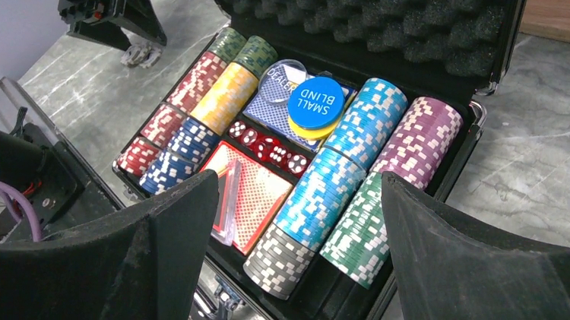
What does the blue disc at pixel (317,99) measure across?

about 49 millimetres

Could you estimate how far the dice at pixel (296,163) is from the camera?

about 274 millimetres

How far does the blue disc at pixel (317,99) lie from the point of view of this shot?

about 280 millimetres

